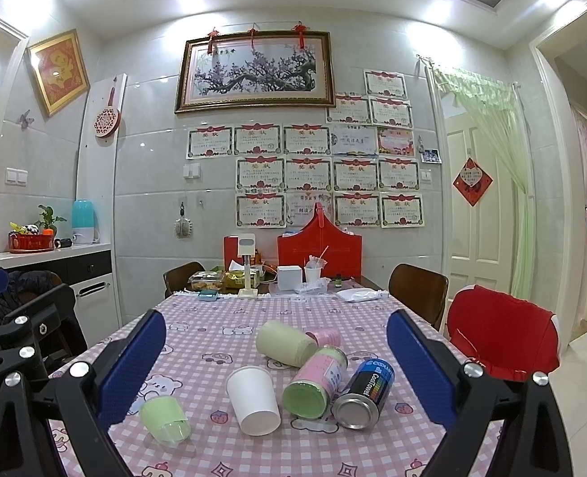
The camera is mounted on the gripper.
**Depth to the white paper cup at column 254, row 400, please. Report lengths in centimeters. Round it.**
31 centimeters.

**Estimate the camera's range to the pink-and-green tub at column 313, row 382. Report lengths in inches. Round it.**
Approximately 13 inches.

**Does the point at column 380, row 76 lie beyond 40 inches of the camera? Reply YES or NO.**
YES.

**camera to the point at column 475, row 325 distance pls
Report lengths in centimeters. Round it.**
Roughly 65 centimeters from the viewpoint.

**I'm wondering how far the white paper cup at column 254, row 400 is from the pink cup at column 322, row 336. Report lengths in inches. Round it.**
Straight line: 10 inches.

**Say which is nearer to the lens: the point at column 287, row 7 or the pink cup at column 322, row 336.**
That would be the pink cup at column 322, row 336.

